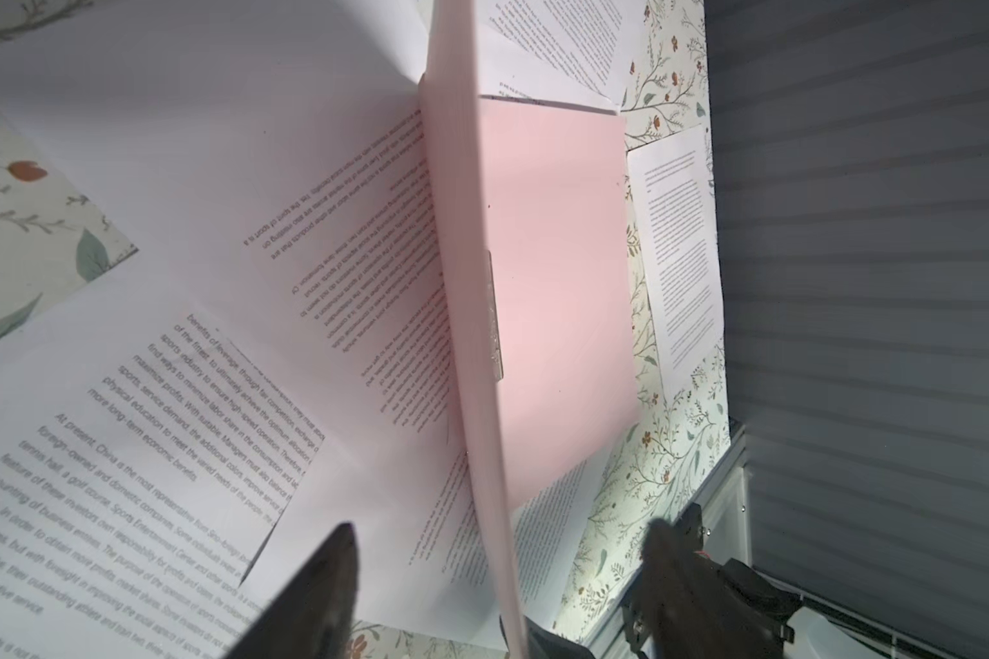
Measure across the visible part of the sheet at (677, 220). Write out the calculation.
Real size ≈ 29.4 cm
Edge pixels: (666, 137), (698, 365)
Apparent size = √((698 - 666)² + (365 - 137)²) = 230 px
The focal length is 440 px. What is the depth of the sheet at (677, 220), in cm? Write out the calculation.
Distance from the camera = focal length × real size / apparent size = 440 × 29.4 / 230 = 56.2 cm
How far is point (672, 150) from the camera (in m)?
0.54
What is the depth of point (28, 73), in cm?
16.9
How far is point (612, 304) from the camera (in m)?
0.46
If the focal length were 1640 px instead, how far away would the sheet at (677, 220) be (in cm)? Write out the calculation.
Distance from the camera = focal length × real size / apparent size = 1640 × 29.4 / 230 = 209.6 cm
